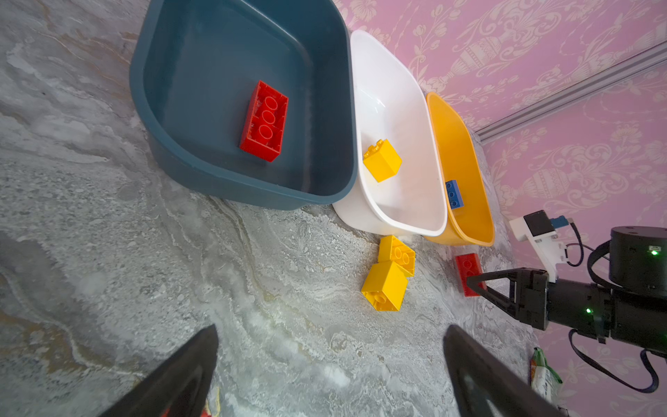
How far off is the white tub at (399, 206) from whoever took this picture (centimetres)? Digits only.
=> 35.1
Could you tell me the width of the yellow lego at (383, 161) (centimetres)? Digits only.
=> 4.3
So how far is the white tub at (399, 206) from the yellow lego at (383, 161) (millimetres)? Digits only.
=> 77
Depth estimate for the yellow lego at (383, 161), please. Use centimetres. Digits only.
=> 30.9
